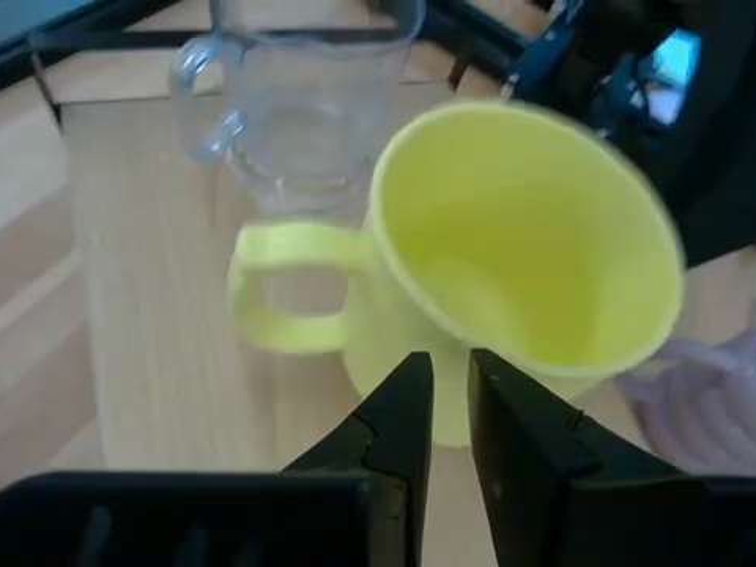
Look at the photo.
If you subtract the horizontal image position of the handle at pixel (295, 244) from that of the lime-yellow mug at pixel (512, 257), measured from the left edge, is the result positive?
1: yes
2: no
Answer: 1
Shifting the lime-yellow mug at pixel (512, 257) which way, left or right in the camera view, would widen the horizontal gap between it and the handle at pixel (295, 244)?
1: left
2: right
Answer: 2
